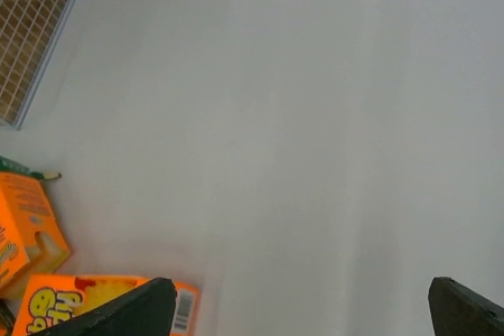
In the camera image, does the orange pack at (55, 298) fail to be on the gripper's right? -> yes
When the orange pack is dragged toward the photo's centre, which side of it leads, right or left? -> right
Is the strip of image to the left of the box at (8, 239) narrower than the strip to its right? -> yes
